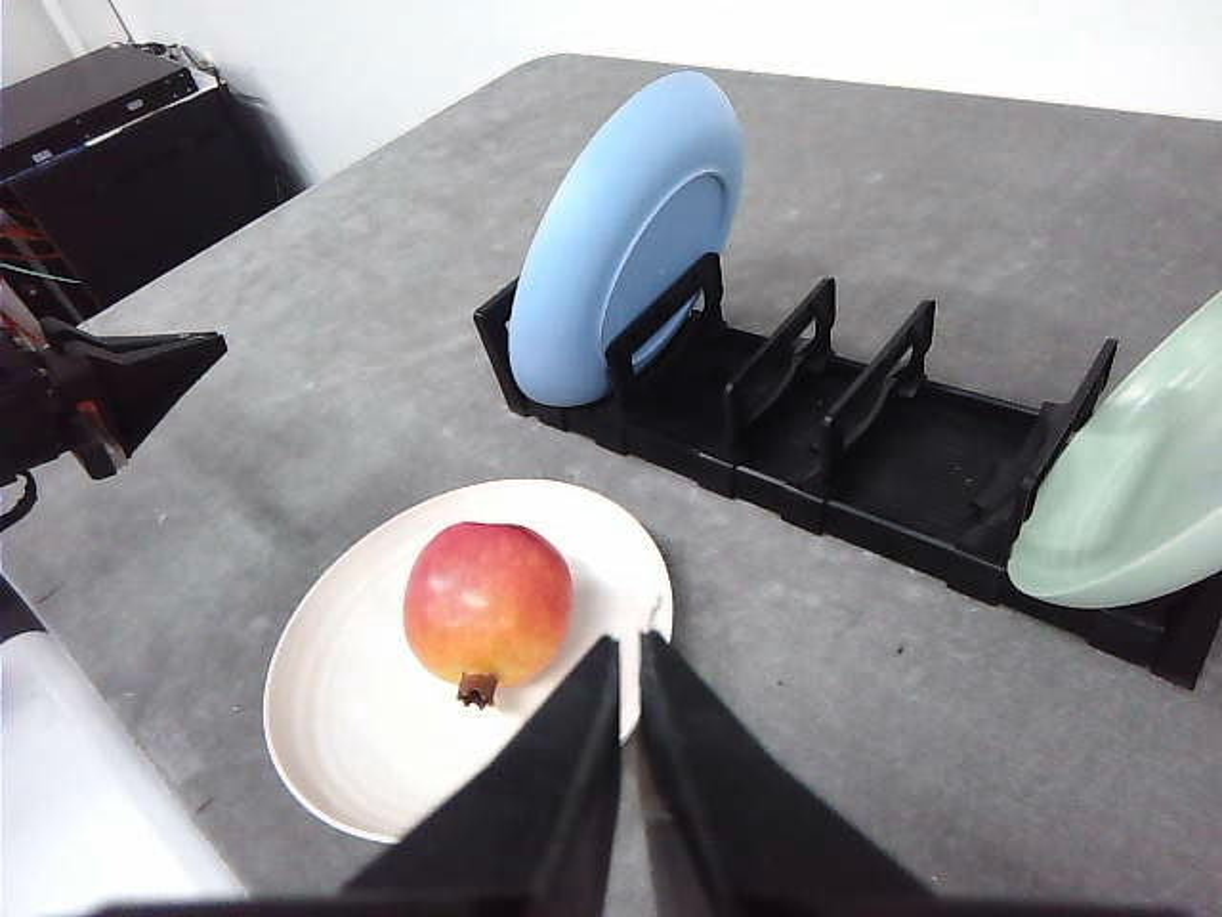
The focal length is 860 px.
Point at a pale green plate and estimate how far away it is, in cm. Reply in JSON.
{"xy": [1159, 491], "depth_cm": 37.8}
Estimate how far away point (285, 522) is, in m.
0.54
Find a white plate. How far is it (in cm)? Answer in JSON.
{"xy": [375, 744], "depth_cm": 40.0}
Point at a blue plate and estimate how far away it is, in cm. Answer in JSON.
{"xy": [646, 199], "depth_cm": 42.4}
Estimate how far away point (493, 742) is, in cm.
39.3
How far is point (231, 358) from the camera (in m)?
0.69
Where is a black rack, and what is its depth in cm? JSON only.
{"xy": [898, 463], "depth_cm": 46.4}
